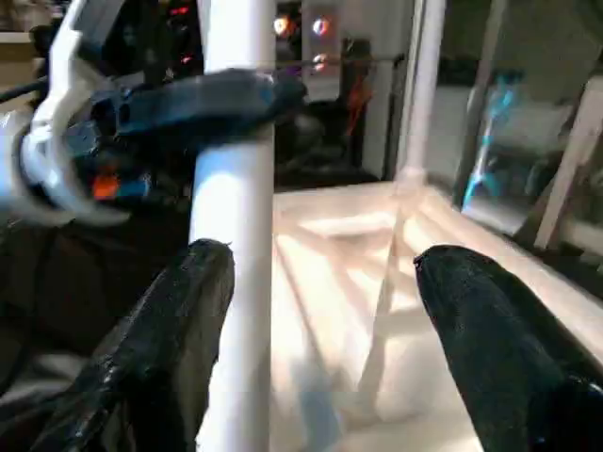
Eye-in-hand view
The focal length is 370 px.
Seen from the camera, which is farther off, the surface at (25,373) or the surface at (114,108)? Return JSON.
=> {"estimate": "surface at (25,373)"}
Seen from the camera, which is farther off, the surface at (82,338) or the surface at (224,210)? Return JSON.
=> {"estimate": "surface at (82,338)"}
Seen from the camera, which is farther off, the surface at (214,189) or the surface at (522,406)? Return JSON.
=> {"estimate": "surface at (214,189)"}
